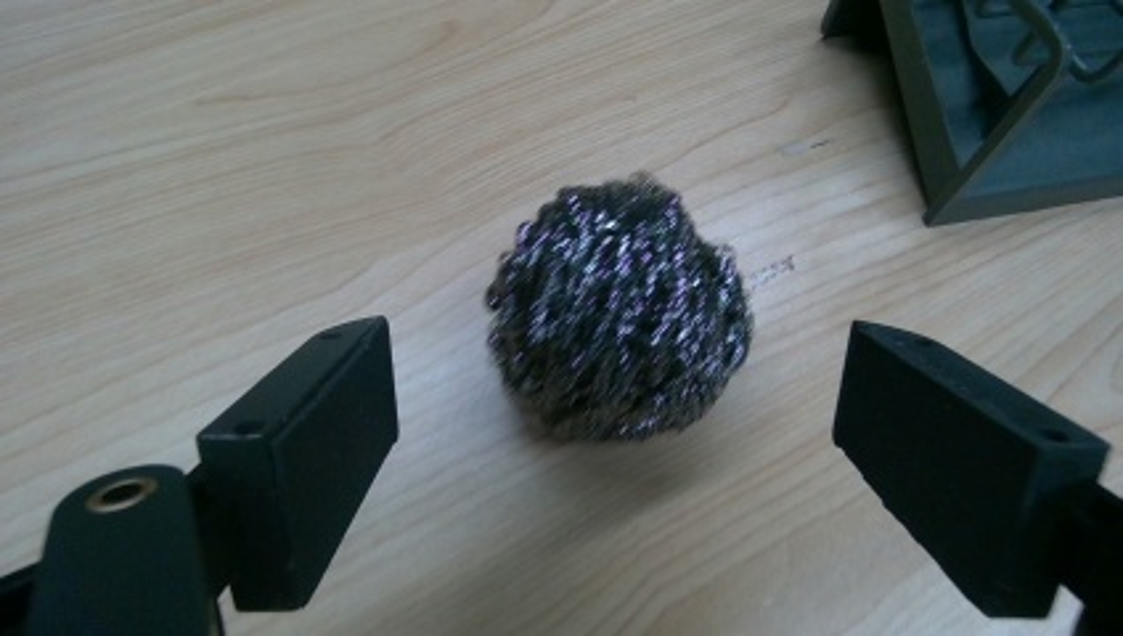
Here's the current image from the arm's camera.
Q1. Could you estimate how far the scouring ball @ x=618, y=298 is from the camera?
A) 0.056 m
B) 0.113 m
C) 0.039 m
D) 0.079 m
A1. B)

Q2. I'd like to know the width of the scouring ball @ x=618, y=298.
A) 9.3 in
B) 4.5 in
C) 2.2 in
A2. C)

